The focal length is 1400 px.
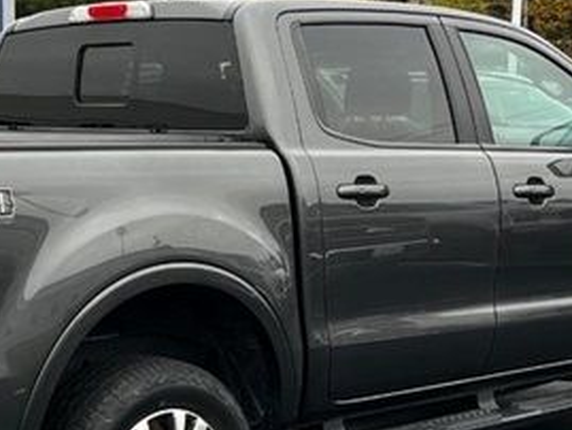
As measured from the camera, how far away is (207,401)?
14.2 feet

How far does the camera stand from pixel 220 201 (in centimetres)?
439

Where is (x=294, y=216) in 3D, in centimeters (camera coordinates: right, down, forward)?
(3, 0, 461)

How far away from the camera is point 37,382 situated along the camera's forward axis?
3.87 meters

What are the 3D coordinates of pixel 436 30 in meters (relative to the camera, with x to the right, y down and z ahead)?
(0.57, -0.70, 5.45)

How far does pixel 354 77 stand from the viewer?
16.7 ft

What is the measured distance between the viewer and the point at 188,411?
14.1 feet

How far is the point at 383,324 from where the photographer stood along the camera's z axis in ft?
16.0

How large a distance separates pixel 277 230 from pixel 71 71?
52.5 inches

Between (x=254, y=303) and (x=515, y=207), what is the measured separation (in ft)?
4.54

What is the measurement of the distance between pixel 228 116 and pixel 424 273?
896 millimetres

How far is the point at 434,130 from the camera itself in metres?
5.29

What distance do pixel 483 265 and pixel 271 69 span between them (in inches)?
44.2

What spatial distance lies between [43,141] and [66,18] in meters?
1.55

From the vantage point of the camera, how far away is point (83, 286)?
13.1 ft

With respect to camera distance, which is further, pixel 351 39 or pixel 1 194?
pixel 351 39

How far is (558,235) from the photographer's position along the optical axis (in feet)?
18.4

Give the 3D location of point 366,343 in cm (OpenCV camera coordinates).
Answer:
(28, 44, 484)

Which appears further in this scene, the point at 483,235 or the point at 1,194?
the point at 483,235

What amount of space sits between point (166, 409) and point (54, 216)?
0.72m

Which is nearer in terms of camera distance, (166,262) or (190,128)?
(166,262)
